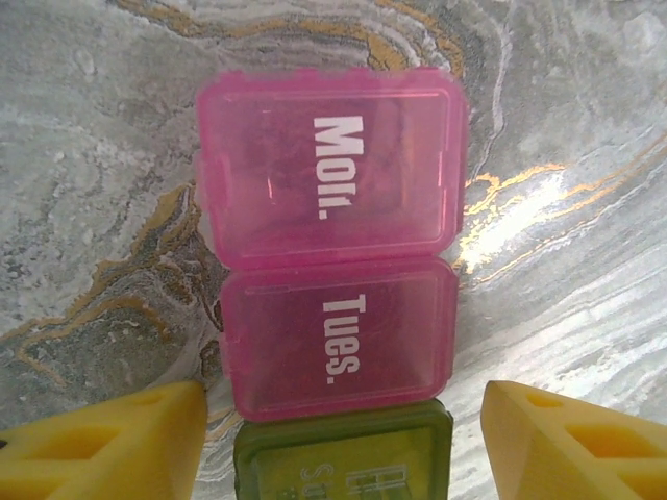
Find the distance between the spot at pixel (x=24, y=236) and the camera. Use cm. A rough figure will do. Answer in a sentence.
Relative to the camera, the spot at pixel (x=24, y=236) sits at a depth of 8 cm.
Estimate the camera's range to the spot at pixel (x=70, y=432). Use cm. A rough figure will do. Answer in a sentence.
Along the camera's viewing axis, the spot at pixel (x=70, y=432) is 7 cm out.
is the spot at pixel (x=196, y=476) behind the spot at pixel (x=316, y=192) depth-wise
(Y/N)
Y
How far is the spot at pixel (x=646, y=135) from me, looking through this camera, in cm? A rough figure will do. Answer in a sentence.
Relative to the camera, the spot at pixel (x=646, y=135) sits at a depth of 9 cm.
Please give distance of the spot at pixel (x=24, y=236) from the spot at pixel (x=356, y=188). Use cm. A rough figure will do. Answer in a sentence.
In the real scene, the spot at pixel (x=24, y=236) and the spot at pixel (x=356, y=188) are separated by 7 cm, point to point.
